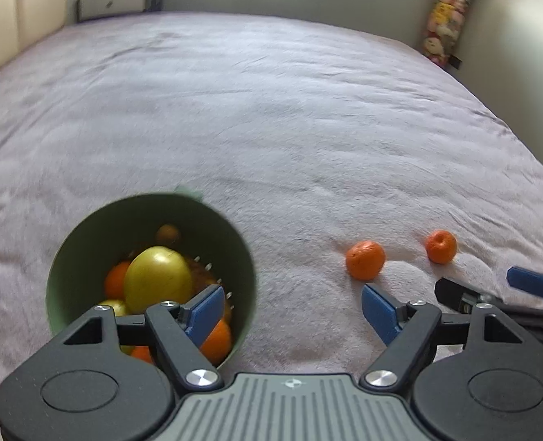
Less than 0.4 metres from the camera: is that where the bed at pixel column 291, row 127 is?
nope
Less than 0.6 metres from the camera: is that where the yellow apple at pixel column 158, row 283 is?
yep
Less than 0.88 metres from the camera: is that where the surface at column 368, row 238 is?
yep
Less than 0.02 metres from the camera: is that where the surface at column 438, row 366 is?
nope
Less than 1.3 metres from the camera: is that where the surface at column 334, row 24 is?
nope
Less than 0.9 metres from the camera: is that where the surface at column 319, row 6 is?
nope
